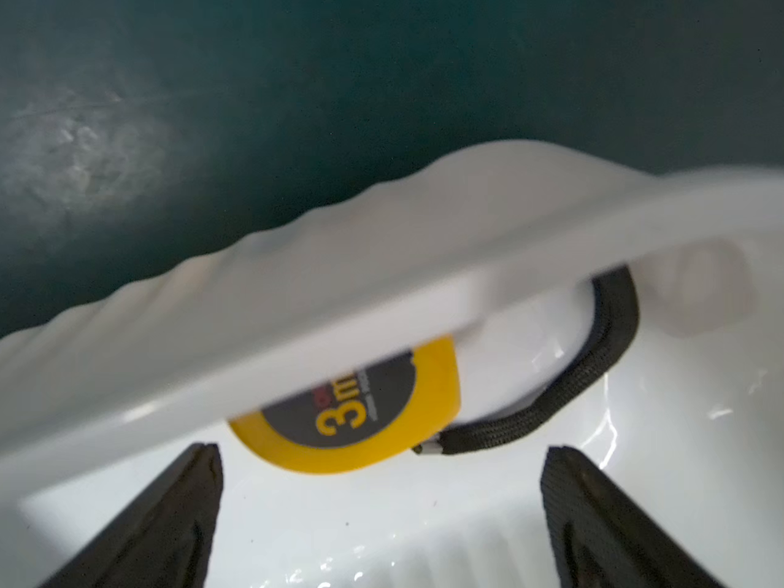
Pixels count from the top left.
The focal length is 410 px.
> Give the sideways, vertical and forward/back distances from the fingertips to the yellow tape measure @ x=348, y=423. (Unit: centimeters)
That's 0.8 centimeters to the left, 0.8 centimeters up and 0.6 centimeters forward.
